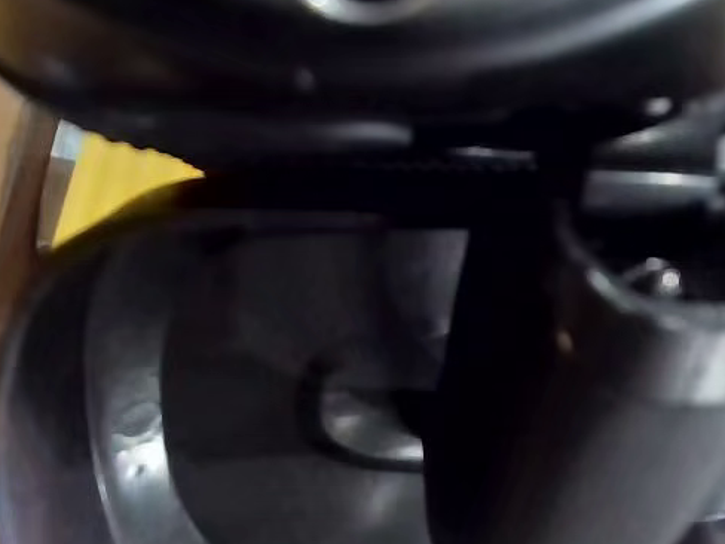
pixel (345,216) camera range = 0.067 metres
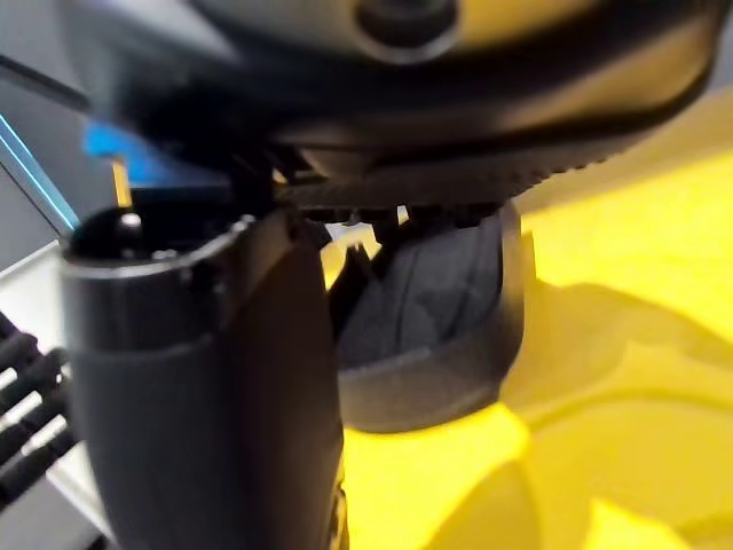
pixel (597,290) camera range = 0.162 metres
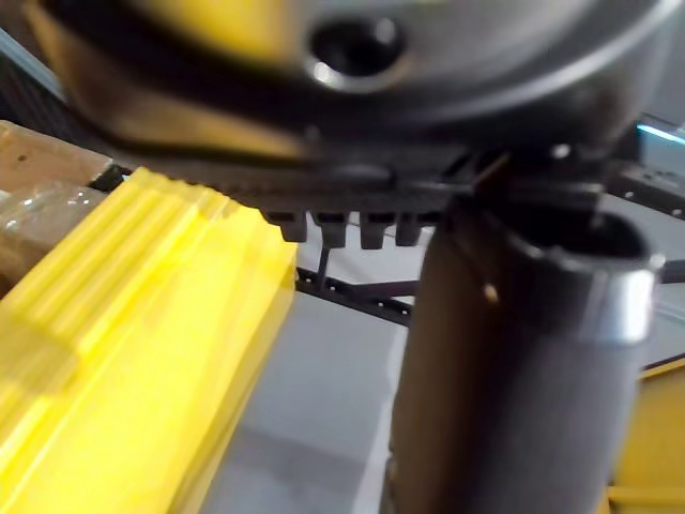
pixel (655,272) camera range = 0.043 metres
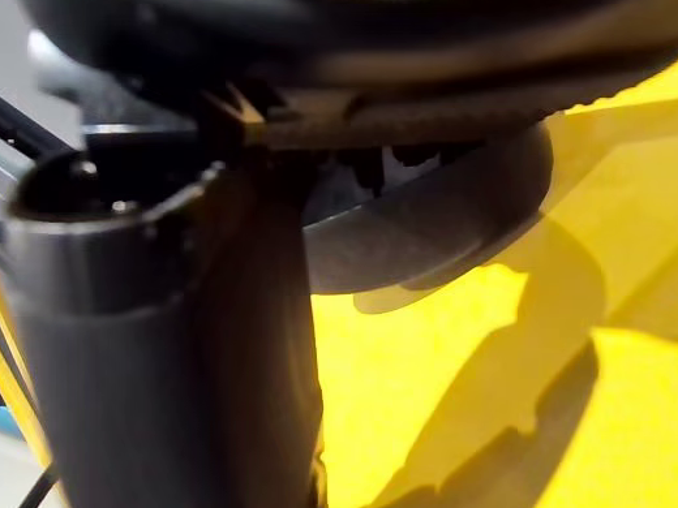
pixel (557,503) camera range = 0.107 metres
